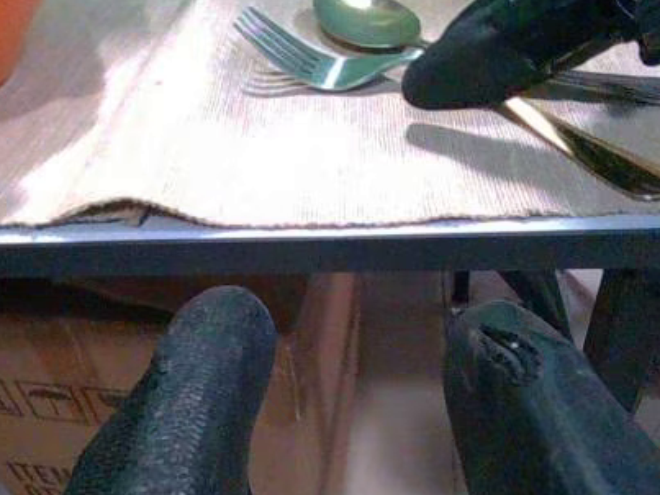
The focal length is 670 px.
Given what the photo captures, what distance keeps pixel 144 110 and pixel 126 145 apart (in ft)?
0.076

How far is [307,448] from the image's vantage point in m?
0.549

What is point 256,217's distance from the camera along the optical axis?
0.723 feet

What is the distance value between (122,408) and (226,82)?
0.750 feet

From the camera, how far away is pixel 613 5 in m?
0.187

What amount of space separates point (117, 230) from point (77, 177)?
0.134 ft

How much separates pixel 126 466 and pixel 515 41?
0.185m

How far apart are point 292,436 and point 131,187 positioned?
1.060ft

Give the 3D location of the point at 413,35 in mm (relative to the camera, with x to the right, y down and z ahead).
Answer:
(36, -91, 291)

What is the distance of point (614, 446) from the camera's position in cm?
6.3

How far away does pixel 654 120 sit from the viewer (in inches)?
9.54

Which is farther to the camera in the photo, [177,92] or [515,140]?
[177,92]

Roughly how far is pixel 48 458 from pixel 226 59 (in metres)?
0.448

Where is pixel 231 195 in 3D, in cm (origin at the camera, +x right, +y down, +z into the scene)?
(-3.4, -1.8, 22.9)

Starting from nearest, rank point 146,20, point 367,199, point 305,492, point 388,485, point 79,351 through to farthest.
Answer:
point 367,199 < point 146,20 < point 79,351 < point 305,492 < point 388,485

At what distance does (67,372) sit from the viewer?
474 millimetres

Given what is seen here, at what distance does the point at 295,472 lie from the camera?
1.784ft

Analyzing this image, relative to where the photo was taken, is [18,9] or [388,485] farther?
[388,485]

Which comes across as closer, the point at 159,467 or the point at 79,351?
the point at 159,467

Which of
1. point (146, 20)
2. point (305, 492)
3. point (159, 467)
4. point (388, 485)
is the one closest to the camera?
point (159, 467)

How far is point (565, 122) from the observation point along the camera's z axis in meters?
0.243

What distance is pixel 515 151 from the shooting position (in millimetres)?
234

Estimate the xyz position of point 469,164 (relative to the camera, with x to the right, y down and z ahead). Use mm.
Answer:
(47, -28, 231)
